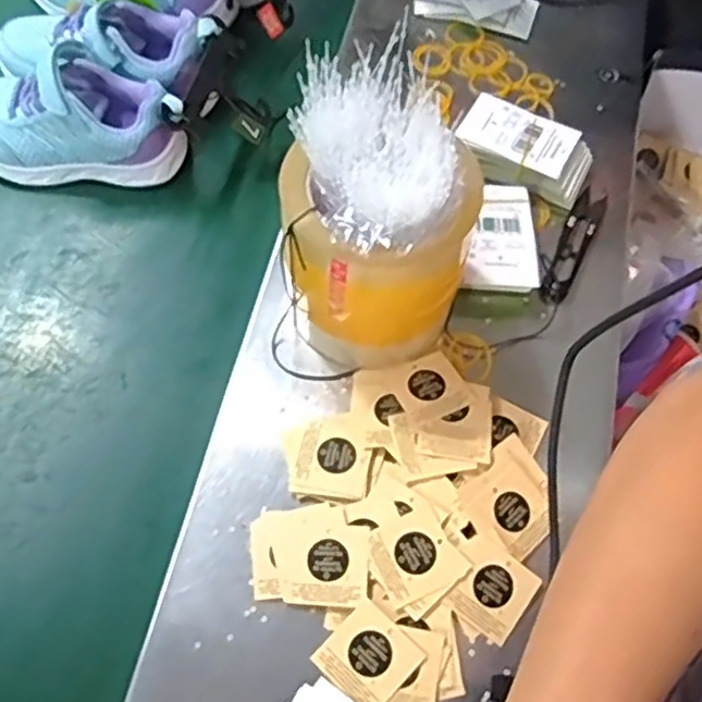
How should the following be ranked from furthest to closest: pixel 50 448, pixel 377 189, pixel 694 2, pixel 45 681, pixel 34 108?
pixel 694 2 → pixel 34 108 → pixel 50 448 → pixel 45 681 → pixel 377 189

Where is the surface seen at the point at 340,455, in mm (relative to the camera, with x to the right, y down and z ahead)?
(-7, 62, 421)

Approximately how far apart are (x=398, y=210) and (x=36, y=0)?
0.443 metres

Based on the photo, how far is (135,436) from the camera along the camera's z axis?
17.81 inches

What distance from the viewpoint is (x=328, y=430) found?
16.96 inches

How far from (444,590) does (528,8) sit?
0.467 meters

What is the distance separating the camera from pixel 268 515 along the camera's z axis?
1.329 feet

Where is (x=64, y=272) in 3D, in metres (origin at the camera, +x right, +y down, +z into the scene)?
(-0.201, -0.054, 0.503)

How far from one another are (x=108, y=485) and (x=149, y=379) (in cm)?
7.3

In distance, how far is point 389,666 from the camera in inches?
14.58

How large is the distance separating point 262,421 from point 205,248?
150 millimetres

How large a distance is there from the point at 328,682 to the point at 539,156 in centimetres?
36.7

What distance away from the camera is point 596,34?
59.4 centimetres

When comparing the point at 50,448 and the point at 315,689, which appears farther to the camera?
the point at 50,448

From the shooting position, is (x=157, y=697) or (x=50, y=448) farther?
(x=50, y=448)

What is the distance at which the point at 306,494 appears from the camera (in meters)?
0.412

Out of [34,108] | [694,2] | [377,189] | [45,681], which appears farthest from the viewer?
[694,2]

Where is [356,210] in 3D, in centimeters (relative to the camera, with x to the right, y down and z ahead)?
(0.2, -6.9, 35.8)

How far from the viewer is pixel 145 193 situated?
53.9 cm

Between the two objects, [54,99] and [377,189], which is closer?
[377,189]

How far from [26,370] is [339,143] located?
0.863ft

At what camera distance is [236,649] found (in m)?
0.376

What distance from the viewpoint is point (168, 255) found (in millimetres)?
515
